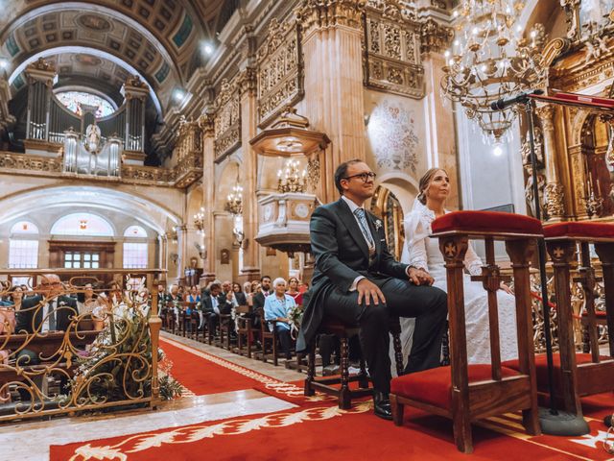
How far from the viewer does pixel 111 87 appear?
2400 cm

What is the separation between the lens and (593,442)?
6.86ft

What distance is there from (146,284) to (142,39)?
19.4 m

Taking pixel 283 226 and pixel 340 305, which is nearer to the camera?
pixel 340 305

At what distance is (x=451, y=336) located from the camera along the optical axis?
210cm

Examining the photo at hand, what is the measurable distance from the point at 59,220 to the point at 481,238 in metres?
23.0

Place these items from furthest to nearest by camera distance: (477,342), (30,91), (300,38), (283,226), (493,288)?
(30,91) → (300,38) → (283,226) → (477,342) → (493,288)

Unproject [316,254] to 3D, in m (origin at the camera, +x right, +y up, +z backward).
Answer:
(0.05, -0.14, -2.90)

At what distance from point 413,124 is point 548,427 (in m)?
8.49

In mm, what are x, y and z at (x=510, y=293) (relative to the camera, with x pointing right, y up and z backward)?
(1318, -406, -3145)

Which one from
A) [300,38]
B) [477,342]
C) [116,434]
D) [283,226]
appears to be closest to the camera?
[116,434]

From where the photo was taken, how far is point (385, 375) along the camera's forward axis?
2.63m

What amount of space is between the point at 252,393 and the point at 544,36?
7654 millimetres

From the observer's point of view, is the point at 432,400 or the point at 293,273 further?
the point at 293,273

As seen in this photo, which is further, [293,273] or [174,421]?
[293,273]

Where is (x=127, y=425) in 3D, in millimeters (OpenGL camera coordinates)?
(-1009, -1095, -2727)

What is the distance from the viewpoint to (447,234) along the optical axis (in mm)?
2094

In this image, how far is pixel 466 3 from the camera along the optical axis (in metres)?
7.02

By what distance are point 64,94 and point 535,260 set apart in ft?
77.1

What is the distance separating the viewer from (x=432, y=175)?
3309mm

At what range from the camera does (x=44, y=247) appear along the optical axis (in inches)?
838

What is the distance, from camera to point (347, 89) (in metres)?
8.91

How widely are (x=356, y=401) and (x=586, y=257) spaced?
1.55 m
